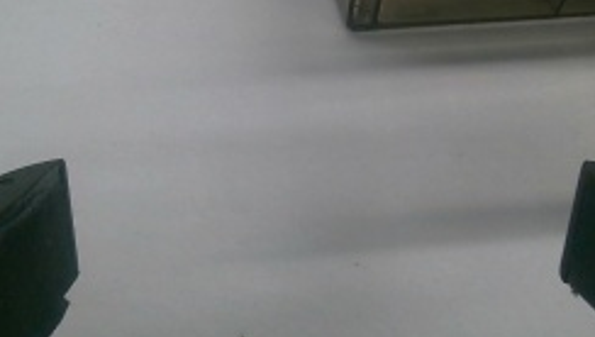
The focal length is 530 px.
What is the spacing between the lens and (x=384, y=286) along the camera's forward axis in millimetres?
140

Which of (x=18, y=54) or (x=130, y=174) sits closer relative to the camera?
(x=130, y=174)

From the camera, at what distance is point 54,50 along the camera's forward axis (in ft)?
0.617

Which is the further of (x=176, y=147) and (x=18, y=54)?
(x=18, y=54)

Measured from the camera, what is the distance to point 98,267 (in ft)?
0.452

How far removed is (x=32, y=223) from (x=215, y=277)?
7.0cm

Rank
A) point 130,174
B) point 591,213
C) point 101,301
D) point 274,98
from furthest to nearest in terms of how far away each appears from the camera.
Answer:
point 274,98 > point 130,174 > point 101,301 > point 591,213

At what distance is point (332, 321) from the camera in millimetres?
134

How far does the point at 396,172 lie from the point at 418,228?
20 millimetres

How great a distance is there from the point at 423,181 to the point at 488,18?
83mm

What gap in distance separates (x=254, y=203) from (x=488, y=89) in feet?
0.310

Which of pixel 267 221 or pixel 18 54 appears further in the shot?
pixel 18 54

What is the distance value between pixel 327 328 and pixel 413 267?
0.030 metres

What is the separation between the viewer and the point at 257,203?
0.153 metres

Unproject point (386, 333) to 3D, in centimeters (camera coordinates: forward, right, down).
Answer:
(13.3, 2.2, 4.1)

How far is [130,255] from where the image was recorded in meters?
0.141

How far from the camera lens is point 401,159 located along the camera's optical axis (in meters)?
0.167

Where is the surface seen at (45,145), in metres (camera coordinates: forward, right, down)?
(0.161, -0.079, -0.007)

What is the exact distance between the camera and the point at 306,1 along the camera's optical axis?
215 millimetres

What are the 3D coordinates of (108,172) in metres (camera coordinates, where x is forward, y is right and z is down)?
(0.156, -0.057, 0.001)

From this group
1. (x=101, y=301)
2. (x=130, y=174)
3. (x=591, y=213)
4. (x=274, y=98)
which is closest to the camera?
(x=591, y=213)

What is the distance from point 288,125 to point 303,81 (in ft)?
0.070

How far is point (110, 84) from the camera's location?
0.588 feet
